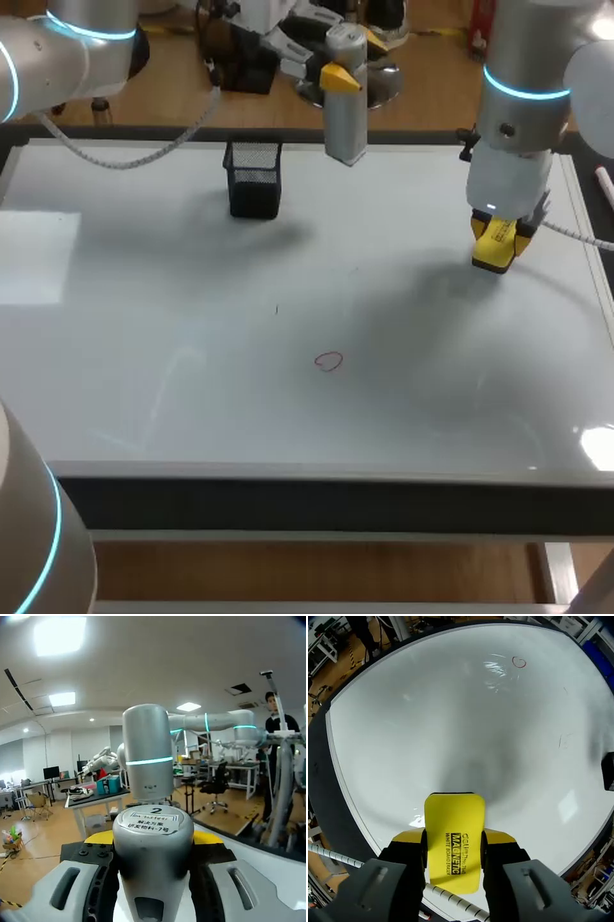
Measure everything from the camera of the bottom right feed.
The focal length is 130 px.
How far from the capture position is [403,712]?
16.5 centimetres

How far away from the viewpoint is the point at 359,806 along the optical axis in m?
0.16

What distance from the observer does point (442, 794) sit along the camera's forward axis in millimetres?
96

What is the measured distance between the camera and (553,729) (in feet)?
0.55

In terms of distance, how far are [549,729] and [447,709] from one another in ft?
0.51

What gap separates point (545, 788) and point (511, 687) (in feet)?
0.52

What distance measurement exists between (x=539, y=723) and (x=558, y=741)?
0.04 meters

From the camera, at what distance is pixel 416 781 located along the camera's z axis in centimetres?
16.2

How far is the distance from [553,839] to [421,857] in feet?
0.70

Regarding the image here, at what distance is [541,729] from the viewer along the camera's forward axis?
0.549 feet

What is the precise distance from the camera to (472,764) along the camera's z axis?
0.538ft

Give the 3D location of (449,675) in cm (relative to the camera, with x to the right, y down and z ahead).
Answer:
(-1.5, -14.2, 16.8)

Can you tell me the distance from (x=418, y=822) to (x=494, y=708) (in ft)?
0.60

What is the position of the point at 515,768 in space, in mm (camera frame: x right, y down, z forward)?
(71, -1, 165)

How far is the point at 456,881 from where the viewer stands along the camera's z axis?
0.09 metres

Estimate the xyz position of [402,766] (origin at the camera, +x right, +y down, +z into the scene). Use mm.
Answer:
(-75, -4, 163)

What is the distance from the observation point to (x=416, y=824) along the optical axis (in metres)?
0.16

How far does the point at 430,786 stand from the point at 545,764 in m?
0.16
